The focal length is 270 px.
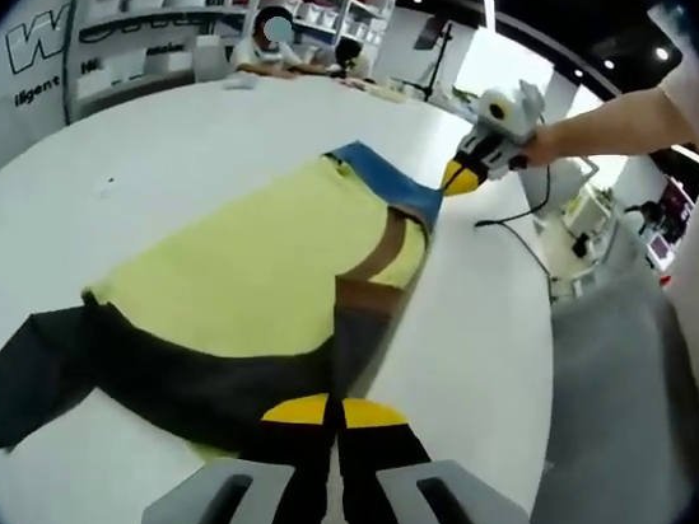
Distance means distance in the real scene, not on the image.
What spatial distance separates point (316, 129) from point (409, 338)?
1.525ft

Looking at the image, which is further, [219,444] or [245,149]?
[245,149]

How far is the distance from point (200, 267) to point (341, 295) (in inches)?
4.42

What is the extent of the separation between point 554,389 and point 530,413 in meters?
0.06

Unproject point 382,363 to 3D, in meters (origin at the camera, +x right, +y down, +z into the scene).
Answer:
(0.024, 0.072, 0.183)

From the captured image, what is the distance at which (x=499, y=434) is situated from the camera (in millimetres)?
158

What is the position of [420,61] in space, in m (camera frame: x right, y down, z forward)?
(1.290, -3.577, 3.714)

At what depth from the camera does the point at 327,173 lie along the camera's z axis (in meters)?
0.34

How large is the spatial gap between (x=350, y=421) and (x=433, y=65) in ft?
7.82

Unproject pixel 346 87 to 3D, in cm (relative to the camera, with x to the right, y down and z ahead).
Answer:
(-0.5, -88.6, 116.1)

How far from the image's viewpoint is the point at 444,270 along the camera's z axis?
0.28 metres

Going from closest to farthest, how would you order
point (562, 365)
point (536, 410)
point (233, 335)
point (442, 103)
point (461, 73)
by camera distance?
1. point (233, 335)
2. point (536, 410)
3. point (562, 365)
4. point (442, 103)
5. point (461, 73)

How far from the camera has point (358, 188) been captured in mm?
338

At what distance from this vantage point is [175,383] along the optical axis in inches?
4.65

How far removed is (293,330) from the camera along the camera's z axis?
0.17 meters

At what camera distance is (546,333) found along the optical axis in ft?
0.85

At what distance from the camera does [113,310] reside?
0.13 meters

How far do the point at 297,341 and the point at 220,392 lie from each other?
0.06 m

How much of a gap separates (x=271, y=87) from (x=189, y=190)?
0.80 m

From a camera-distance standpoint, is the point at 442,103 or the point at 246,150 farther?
the point at 442,103

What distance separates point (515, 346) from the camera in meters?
0.23

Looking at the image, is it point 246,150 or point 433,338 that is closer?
point 433,338

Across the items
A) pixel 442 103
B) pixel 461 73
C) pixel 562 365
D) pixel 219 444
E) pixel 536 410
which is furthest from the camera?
pixel 461 73
